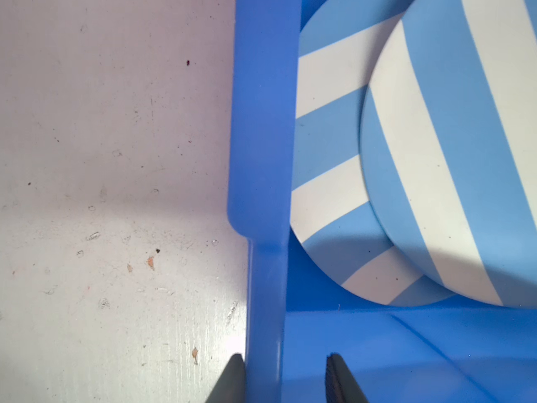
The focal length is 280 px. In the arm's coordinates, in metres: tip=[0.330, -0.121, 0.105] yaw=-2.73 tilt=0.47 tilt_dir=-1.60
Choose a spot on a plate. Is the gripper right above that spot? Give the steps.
Plate: at (524, 111)
Where the gripper would land: (283, 374)
Gap right in the image ≈ 0.144 m
Gap up in the image ≈ 0.101 m
Image right, in the arm's axes = (cos(yaw), sin(yaw)) = (cos(-2.73), sin(-2.73)) = (-0.916, -0.400)
Image up, in the arm's axes = (-sin(yaw), cos(yaw)) = (0.400, -0.916)
Move = gap right × image right + gap up × image up = 0.144 × (-0.916, -0.400) + 0.101 × (0.400, -0.916) = (-0.092, -0.150) m
New position = tip + move = (0.330, -0.121) + (-0.092, -0.150) = (0.238, -0.271) m
Length of the move = √((-0.092)² + (-0.150)²) = 0.176 m
Lined up (within 0.02 m)? 0.176 ≥ 0.02, so no
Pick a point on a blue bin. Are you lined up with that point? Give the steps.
Blue bin: at (469, 372)
Where the gripper would land: (283, 374)
Gap right in the image ≈ 0.104 m
Gap up in the image ≈ -0.028 m
Image right, in the arm's axes = (cos(yaw), sin(yaw)) = (cos(-2.73), sin(-2.73)) = (-0.916, -0.400)
Image up, in the arm's axes = (-sin(yaw), cos(yaw)) = (0.400, -0.916)
Move = gap right × image right + gap up × image up = 0.104 × (-0.916, -0.400) + (-0.028) × (0.400, -0.916) = (-0.106, -0.016) m
New position = tip + move = (0.330, -0.121) + (-0.106, -0.016) = (0.224, -0.137) m
Length of the move = √((-0.106)² + (-0.016)²) = 0.107 m
Lined up (within 0.02 m)? 0.107 ≥ 0.02, so no
